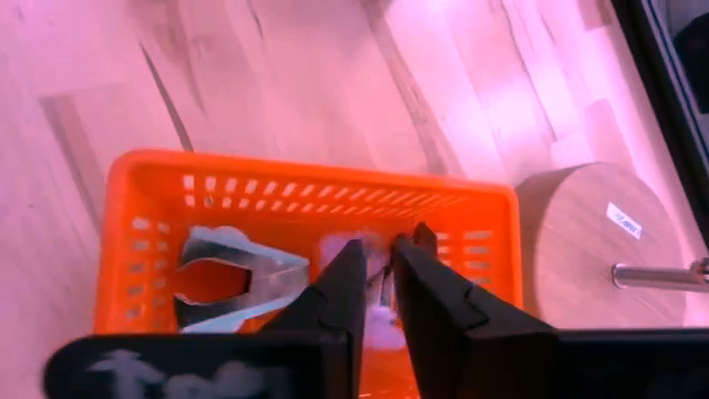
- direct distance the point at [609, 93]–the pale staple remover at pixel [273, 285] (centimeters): 31.1
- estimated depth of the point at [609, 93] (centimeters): 29.6
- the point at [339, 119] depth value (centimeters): 19.7
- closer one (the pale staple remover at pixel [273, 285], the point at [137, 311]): point at [137, 311]
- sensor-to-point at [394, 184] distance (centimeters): 13.8
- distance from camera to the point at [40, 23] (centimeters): 14.9
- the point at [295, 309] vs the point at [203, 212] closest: point at [295, 309]
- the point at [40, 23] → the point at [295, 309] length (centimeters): 17.3
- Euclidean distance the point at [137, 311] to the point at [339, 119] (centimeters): 12.9
